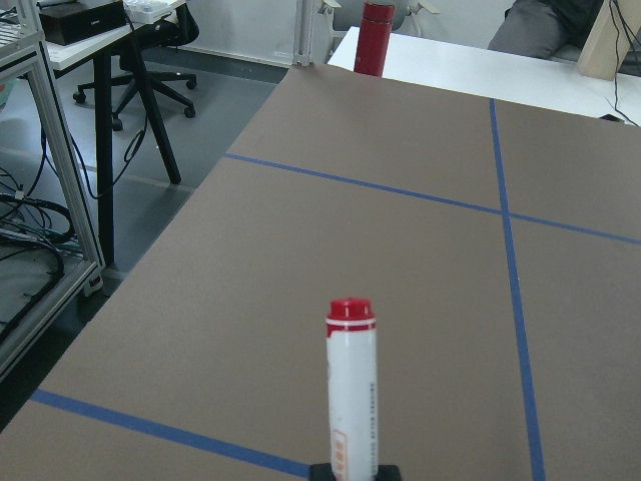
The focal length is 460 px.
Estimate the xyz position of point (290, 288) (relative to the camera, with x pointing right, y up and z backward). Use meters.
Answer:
(-0.031, -0.048, -0.486)

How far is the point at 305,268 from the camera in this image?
51.0 centimetres

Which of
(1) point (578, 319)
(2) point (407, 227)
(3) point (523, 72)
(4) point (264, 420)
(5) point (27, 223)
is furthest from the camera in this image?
(5) point (27, 223)

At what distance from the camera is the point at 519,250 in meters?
0.570

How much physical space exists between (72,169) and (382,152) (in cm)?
94.6

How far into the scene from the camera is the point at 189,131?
7.689 feet

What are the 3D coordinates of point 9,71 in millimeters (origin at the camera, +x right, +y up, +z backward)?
(-665, 365, -987)

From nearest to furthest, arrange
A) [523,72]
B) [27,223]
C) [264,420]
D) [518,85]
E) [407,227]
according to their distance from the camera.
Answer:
[264,420] < [407,227] < [518,85] < [523,72] < [27,223]

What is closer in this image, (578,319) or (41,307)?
(578,319)

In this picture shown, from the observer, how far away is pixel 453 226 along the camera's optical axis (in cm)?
59.1

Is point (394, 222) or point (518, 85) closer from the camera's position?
point (394, 222)

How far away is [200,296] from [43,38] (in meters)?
0.946

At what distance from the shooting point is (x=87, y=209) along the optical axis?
1.362 m

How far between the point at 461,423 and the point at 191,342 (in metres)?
0.246

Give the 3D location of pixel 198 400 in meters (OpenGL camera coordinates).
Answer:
(-0.100, -0.130, -0.382)

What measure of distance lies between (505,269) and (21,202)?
1.285 metres

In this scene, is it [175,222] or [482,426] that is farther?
[175,222]

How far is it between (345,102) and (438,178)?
0.838 feet

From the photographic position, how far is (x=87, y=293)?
1.486 m

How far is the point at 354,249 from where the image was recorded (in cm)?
54.2

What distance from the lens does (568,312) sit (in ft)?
1.641

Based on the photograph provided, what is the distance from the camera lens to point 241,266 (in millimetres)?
502

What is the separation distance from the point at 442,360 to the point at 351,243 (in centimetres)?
17.5
